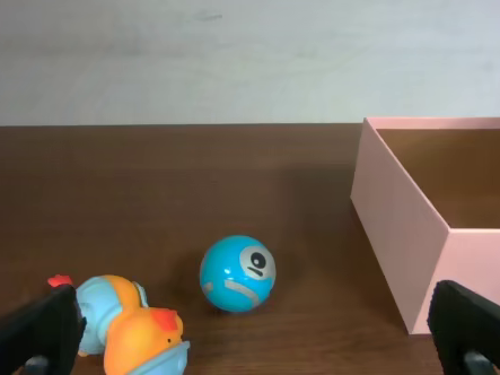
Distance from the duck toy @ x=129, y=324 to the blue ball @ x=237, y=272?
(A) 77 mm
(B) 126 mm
A

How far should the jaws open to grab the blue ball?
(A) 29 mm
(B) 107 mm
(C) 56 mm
C

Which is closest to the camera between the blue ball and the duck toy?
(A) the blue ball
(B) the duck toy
B

